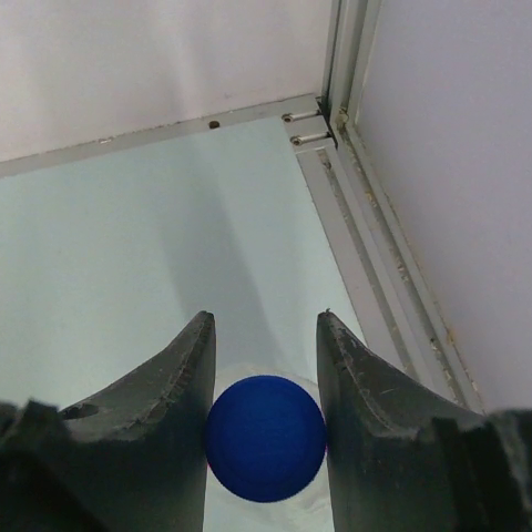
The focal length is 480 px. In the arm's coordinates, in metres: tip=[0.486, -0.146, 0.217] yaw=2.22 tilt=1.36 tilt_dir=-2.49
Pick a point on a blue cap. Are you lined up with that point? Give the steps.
Blue cap: pixel (266, 431)
Spot straight below the gripper: (274, 427)
Error right in the image: about 0.001 m
Error up in the image: about -0.037 m
Image right, in the arm's axes = (cos(yaw), sin(yaw)) = (cos(2.22), sin(2.22)) = (-0.605, 0.797)
Image up, in the arm's axes = (-sin(yaw), cos(yaw)) = (-0.797, -0.605)
Move = error right * image right + error up * image up = 0.001 * (-0.605, 0.797) + (-0.037) * (-0.797, -0.605) = (0.029, 0.023) m
Target = tip + move = (0.486, -0.146) + (0.029, 0.023) = (0.515, -0.123) m
Distance to move = sqrt(0.029^2 + 0.023^2) = 0.037 m
Lined up (within 0.02 m)? 0.037 >= 0.02, so no
